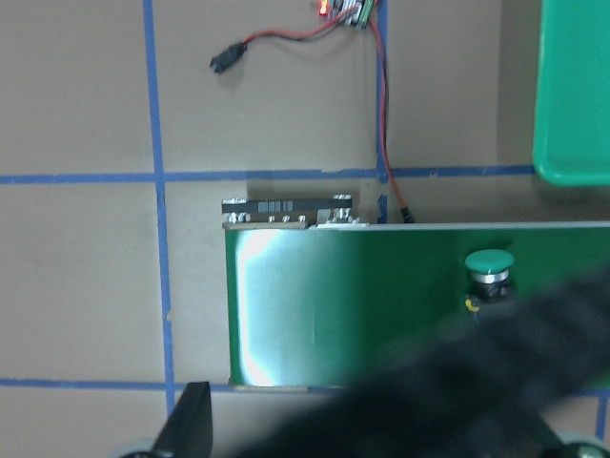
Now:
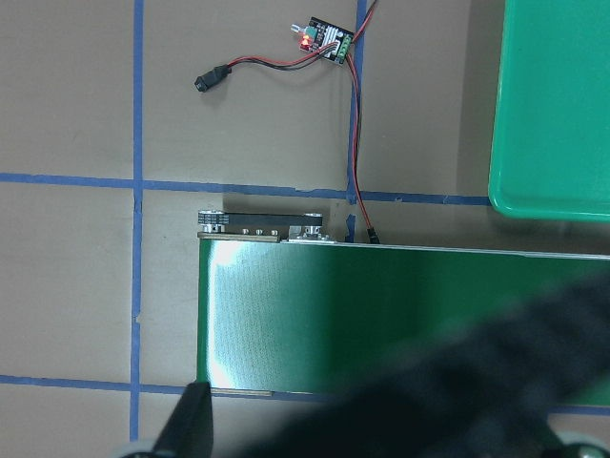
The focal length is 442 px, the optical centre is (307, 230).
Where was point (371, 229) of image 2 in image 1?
[405, 208]
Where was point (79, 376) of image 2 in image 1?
[114, 376]
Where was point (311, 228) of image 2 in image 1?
[340, 211]
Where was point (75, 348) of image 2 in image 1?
[109, 349]
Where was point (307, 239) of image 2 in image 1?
[337, 223]
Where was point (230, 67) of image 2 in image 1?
[245, 44]
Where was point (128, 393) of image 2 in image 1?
[163, 393]
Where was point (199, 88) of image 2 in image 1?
[215, 70]
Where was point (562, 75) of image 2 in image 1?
out of view
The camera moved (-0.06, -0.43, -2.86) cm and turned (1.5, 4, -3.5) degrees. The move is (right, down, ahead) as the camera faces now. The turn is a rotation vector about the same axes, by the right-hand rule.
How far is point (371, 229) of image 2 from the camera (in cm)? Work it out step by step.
Match in image 1: (405, 208)
Lens distortion: small
Corrected for the turn = (405, 208) rotated by (-1.5, -4, 3.5) degrees = (374, 225)
Shift in y = 225 - 229 = -4 px, too small to triangulate
Depth ~ 49.5 cm
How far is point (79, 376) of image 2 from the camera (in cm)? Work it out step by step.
Match in image 1: (114, 376)
Lens distortion: small
Corrected for the turn = (114, 376) rotated by (-1.5, -4, 3.5) degrees = (65, 381)
Shift in x = 65 - 79 = -14 px
Pixels from centre = 65 - 307 = -242 px
Depth = (focal length * move right - pixels from centre * move ahead) / shift = (442 * (-0.06) - (-242) * (-2.86)) / (-14) = (-26.52 - 692.12) / (-14) = -718.64 / (-14) = 51.3 cm
